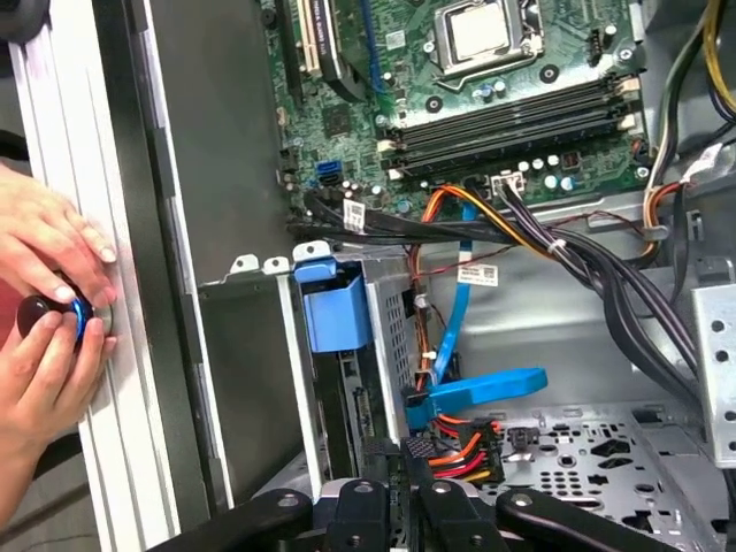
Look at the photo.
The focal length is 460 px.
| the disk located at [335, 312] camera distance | 8in |
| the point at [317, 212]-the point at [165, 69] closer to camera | The point at [165, 69] |
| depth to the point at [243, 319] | 11in |
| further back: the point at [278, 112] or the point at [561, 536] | The point at [278, 112] |
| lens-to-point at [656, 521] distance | 8in |
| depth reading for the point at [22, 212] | 16in |
